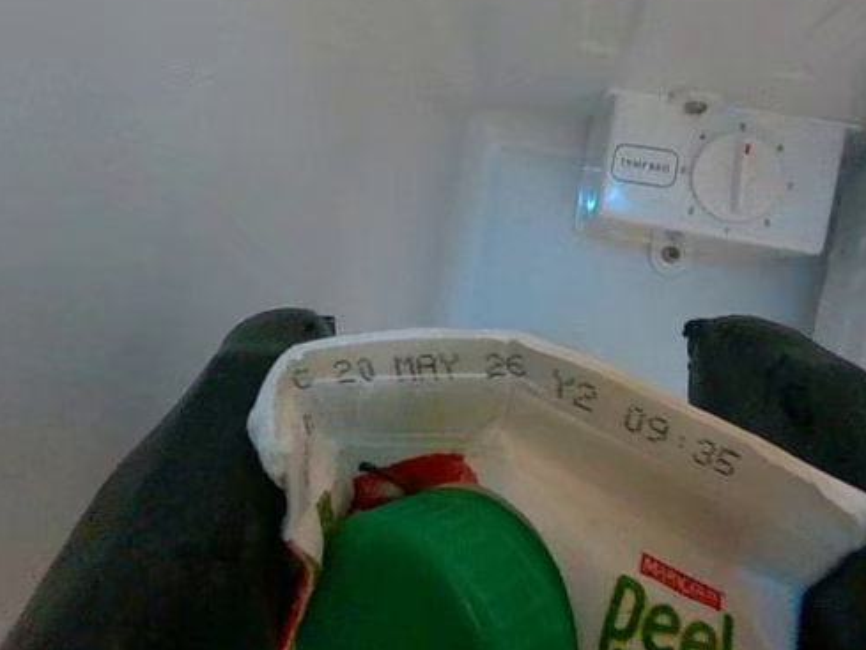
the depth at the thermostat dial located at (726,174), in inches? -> 10.2 inches, roughly.
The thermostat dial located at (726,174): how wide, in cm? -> Maybe 3.2 centimeters.
